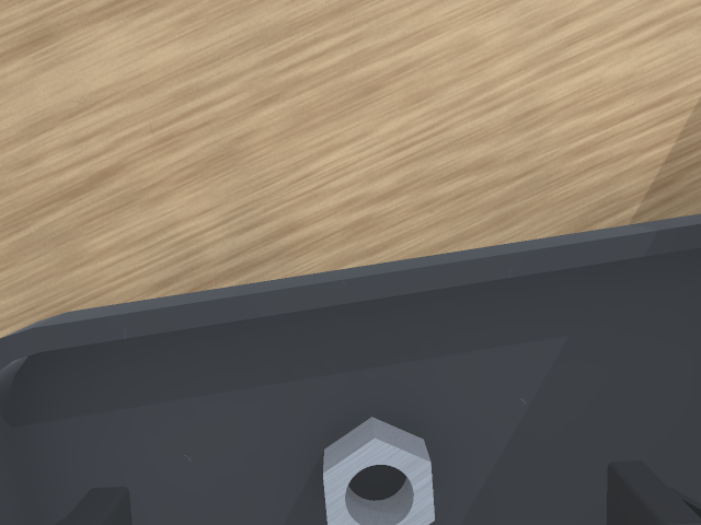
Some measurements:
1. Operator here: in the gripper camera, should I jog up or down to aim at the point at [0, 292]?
Up
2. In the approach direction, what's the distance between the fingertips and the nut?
2.5 inches
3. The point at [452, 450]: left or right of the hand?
Right
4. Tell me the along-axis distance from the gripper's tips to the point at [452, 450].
3.2 inches
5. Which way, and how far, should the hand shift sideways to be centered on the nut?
Right by 0.1 inches
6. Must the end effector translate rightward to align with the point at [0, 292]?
No
